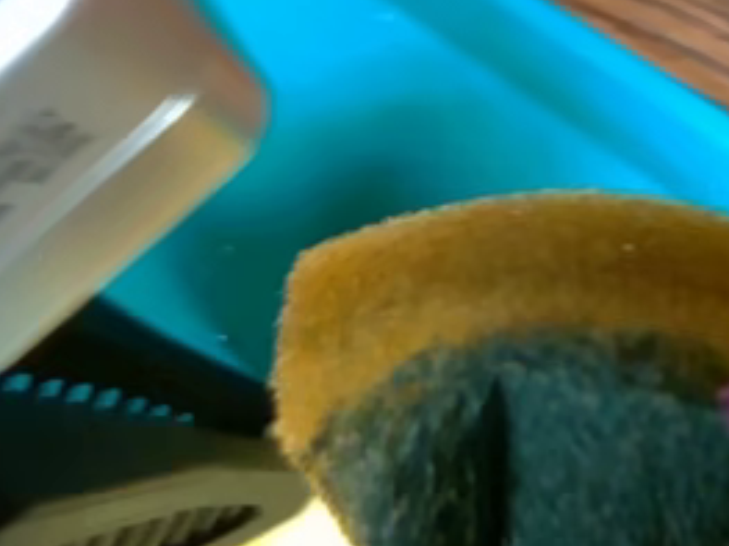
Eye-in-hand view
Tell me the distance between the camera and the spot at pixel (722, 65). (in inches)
6.5
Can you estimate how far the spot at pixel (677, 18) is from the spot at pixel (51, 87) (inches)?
5.2
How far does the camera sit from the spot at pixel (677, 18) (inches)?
6.7
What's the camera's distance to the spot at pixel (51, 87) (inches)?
3.1
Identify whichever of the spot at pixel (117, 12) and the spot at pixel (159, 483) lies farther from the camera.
spot at pixel (159, 483)
